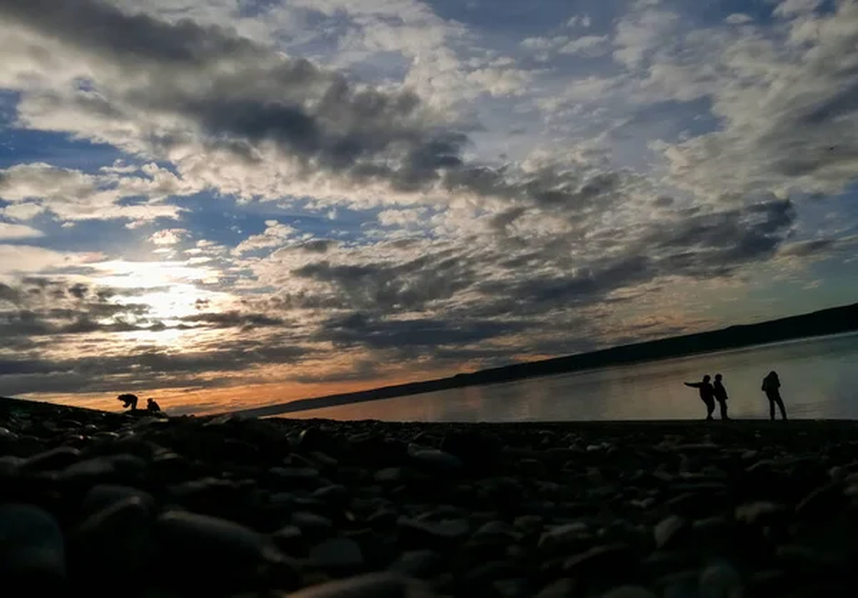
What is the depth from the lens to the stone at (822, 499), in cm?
344.9
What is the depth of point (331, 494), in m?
4.40
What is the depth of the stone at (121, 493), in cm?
326.6
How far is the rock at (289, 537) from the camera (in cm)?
342.4
